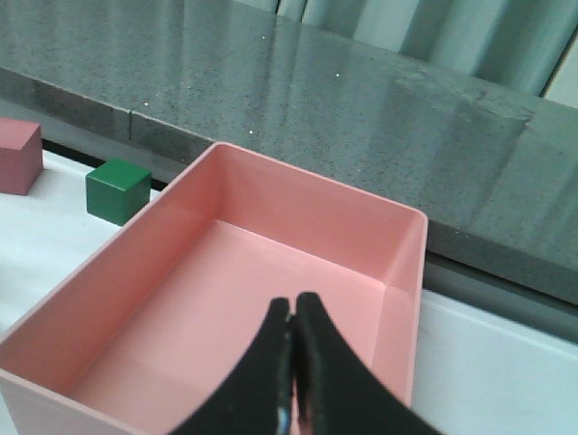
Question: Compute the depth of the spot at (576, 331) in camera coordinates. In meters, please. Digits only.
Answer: 0.535

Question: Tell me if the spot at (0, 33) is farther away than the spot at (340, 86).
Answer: No

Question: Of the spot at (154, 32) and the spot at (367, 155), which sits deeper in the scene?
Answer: spot at (154, 32)

